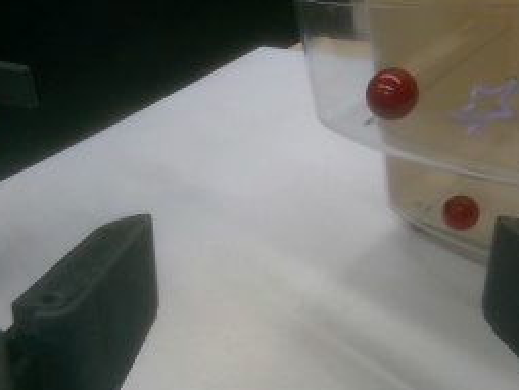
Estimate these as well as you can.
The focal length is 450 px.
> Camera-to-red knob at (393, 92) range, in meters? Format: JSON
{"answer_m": 0.145}
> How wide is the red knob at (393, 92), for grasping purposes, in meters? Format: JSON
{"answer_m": 0.017}
